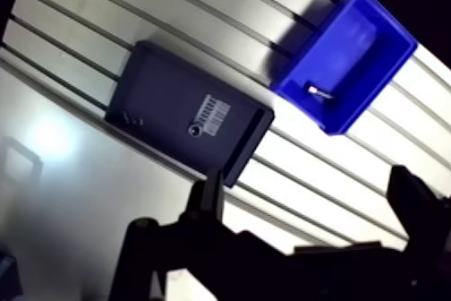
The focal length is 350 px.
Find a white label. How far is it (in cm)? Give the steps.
Pixel: (210, 108)
Edge pixels: (199, 109), (222, 121)
Size in the image = √((222 - 199)² + (121 - 109)²) = 26 px
Actual size ≈ 3.6 cm
Depth = focal length · actual size / size in the image = 350 · 3.6 / 26 = 48.5 cm
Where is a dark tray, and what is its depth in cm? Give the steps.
Pixel: (151, 81)
Edge pixels: (120, 77), (254, 151)
Size in the image = √((254 - 120)² + (151 - 77)²) = 153 px
Actual size ≈ 20.9 cm
Depth = focal length · actual size / size in the image = 350 · 20.9 / 153 = 47.8 cm
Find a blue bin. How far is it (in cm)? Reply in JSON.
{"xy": [353, 39], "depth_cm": 44.3}
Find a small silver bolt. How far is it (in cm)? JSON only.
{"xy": [320, 92], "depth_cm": 46.2}
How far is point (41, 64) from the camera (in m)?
0.46
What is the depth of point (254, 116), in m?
0.47
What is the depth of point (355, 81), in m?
0.45
